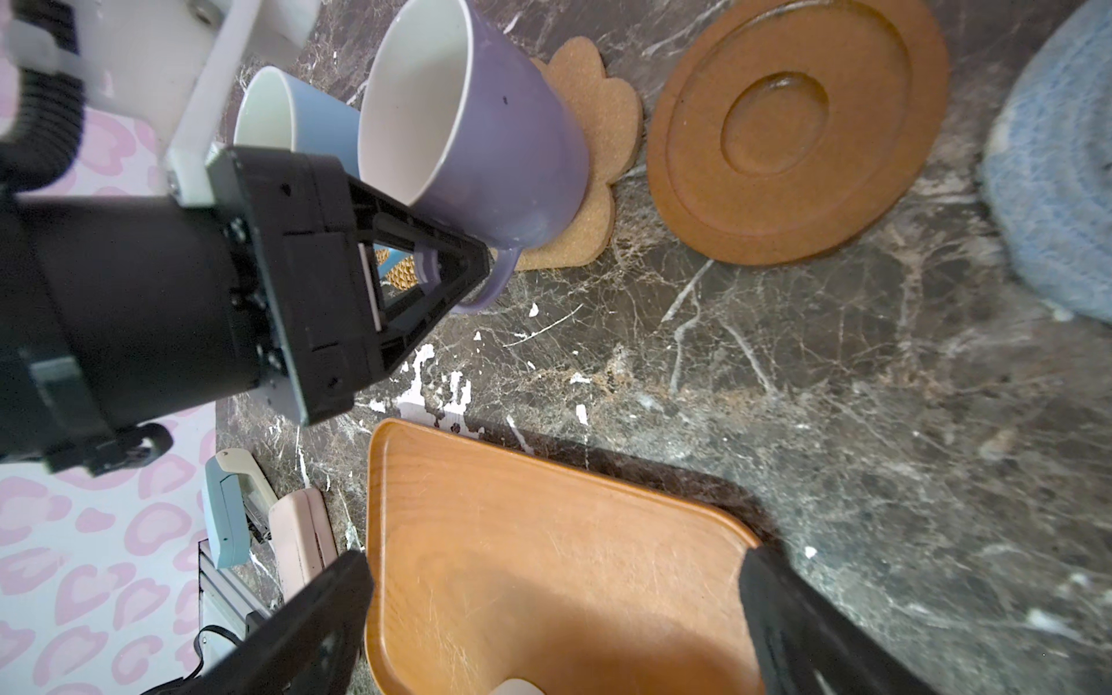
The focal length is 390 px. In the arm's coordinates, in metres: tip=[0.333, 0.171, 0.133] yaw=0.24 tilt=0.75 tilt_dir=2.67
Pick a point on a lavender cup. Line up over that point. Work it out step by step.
Lavender cup: pixel (500, 138)
Spot straight below the gripper: (690, 455)
Offset right in the picture ≈ -0.051 m
Offset up in the picture ≈ 0.129 m
Picture right, in the arm's axes = (cos(yaw), sin(yaw)) = (cos(0.24), sin(0.24)) = (0.971, 0.238)
Picture up, in the arm's axes = (-sin(yaw), cos(yaw)) = (-0.238, 0.971)
Move = offset right * picture right + offset up * picture up = -0.051 * (0.971, 0.238) + 0.129 * (-0.238, 0.971) = (-0.080, 0.113) m
Target = tip + move = (0.333, 0.171) + (-0.080, 0.113) = (0.253, 0.284) m
Length of the move = sqrt((-0.080)^2 + 0.113^2) = 0.138 m
Lined up before the move (within 0.02 m)? 0.138 >= 0.02, so no
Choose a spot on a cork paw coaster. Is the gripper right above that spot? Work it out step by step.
Cork paw coaster: pixel (592, 90)
Spot straight below the gripper: (690, 455)
Offset right in the picture ≈ -0.051 m
Offset up in the picture ≈ 0.184 m
Picture right, in the arm's axes = (cos(yaw), sin(yaw)) = (cos(0.24), sin(0.24)) = (0.971, 0.238)
Picture up, in the arm's axes = (-sin(yaw), cos(yaw)) = (-0.238, 0.971)
Move = offset right * picture right + offset up * picture up = -0.051 * (0.971, 0.238) + 0.184 * (-0.238, 0.971) = (-0.093, 0.167) m
Target = tip + move = (0.333, 0.171) + (-0.093, 0.167) = (0.240, 0.338) m
Length of the move = sqrt((-0.093)^2 + 0.167^2) = 0.191 m
Lined up (within 0.02 m)? 0.191 >= 0.02, so no
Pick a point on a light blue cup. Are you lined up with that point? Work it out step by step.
Light blue cup: pixel (313, 114)
Spot straight below the gripper: (690, 455)
Offset right in the picture ≈ -0.164 m
Offset up in the picture ≈ 0.164 m
Picture right, in the arm's axes = (cos(yaw), sin(yaw)) = (cos(0.24), sin(0.24)) = (0.971, 0.238)
Picture up, in the arm's axes = (-sin(yaw), cos(yaw)) = (-0.238, 0.971)
Move = offset right * picture right + offset up * picture up = -0.164 * (0.971, 0.238) + 0.164 * (-0.238, 0.971) = (-0.198, 0.120) m
Target = tip + move = (0.333, 0.171) + (-0.198, 0.120) = (0.135, 0.291) m
Length of the move = sqrt((-0.198)^2 + 0.120^2) = 0.232 m
Lined up (within 0.02 m)? 0.232 >= 0.02, so no
